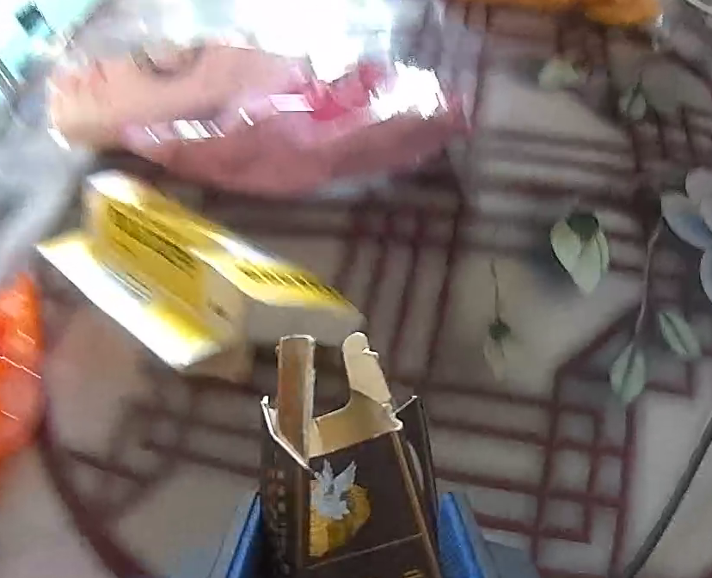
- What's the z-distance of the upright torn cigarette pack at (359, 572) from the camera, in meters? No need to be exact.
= 0.10
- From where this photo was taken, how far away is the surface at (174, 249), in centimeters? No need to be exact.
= 20
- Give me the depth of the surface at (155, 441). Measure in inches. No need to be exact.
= 8
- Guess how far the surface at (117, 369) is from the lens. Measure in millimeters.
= 219
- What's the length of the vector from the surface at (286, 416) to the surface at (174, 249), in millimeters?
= 115
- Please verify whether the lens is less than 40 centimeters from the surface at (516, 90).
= yep
